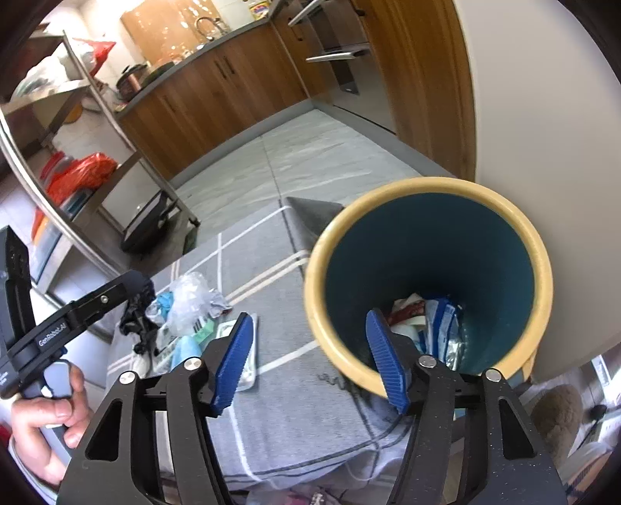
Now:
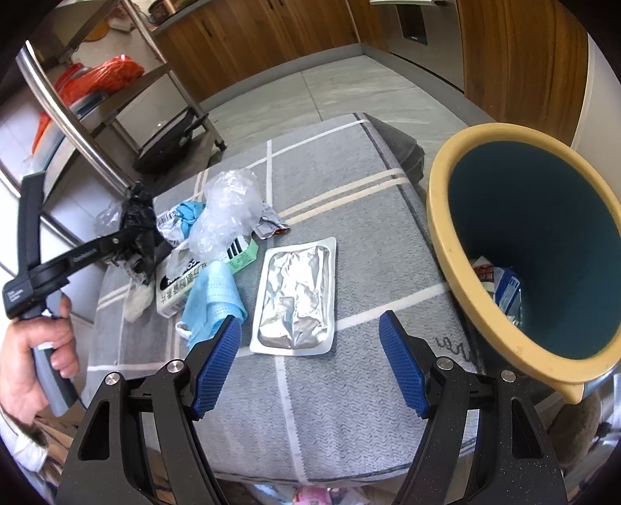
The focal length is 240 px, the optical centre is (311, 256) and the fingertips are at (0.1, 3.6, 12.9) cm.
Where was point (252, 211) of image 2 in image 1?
[205, 299]
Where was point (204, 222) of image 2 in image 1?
[175, 311]
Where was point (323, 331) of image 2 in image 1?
[250, 375]
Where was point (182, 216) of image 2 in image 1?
[161, 305]
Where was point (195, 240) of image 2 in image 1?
[171, 322]
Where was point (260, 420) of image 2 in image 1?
[221, 434]
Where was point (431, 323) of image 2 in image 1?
[315, 365]
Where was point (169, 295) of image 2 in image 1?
[160, 359]
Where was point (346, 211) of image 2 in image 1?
[265, 292]
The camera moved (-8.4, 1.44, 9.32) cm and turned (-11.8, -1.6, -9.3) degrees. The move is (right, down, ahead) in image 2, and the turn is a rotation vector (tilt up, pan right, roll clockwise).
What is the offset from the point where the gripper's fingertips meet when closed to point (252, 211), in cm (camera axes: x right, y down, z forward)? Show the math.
In image 1: (205, 299)
Lens distortion: too large to triangulate
Depth ~ 20.8 cm
Right of the camera ~ -5.2 cm
Down from the camera ~ -4.1 cm
From the fingertips = (right, down, depth) - fingertips = (-5.2, -4.1, 20.8) - (0.1, 3.6, 12.9) = (-5.3, -7.7, 7.9) cm
Would closing now pinch that exact spot? no
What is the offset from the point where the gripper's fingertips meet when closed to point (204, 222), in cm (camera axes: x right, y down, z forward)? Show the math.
In image 1: (175, 311)
Lens distortion: too large to triangulate
Depth ~ 19.2 cm
Right of the camera ~ -9.2 cm
Down from the camera ~ -3.0 cm
From the fingertips = (right, down, depth) - fingertips = (-9.2, -3.0, 19.2) - (0.1, 3.6, 12.9) = (-9.3, -6.6, 6.3) cm
Would closing now pinch that exact spot? no
